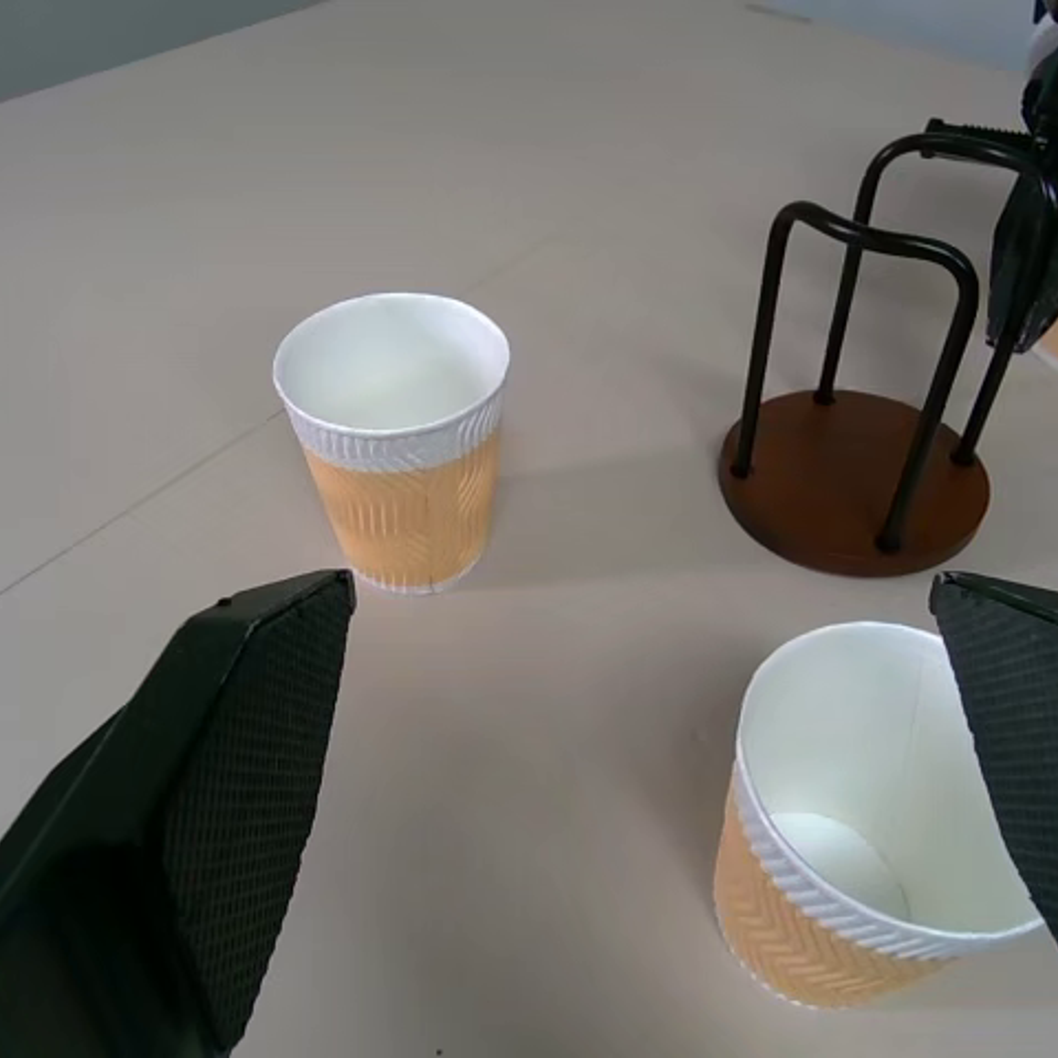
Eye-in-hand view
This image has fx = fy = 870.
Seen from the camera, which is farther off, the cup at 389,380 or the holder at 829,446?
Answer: Measured from the camera, the farther of the cup at 389,380 and the holder at 829,446 is the holder.
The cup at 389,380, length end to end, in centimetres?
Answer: At its longest, the cup at 389,380 measures roughly 10 centimetres.
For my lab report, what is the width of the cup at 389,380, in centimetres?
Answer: A gripper closing on the cup at 389,380 needs an opening of about 6 centimetres.
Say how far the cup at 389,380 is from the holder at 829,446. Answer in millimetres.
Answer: Going straight from the cup at 389,380 to the holder at 829,446 covers 183 millimetres.
